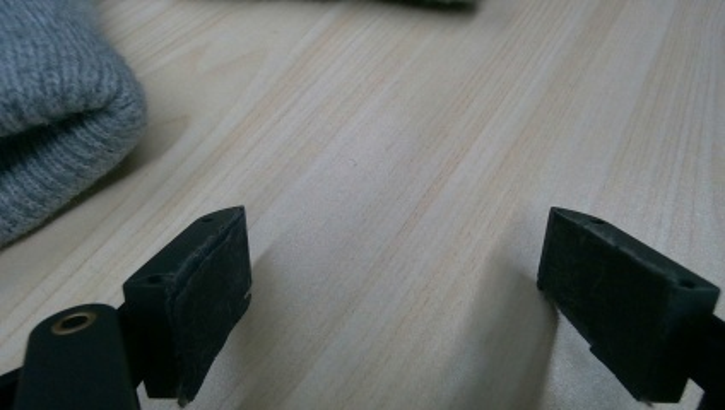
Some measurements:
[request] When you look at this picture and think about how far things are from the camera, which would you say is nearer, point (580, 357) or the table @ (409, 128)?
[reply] Point (580, 357)
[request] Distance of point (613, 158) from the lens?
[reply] 126mm
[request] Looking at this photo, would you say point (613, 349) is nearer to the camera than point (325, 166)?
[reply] Yes
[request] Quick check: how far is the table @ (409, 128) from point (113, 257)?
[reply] 102mm
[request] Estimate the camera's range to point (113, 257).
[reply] 109mm
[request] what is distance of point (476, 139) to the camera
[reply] 129mm
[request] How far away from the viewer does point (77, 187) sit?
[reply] 108mm
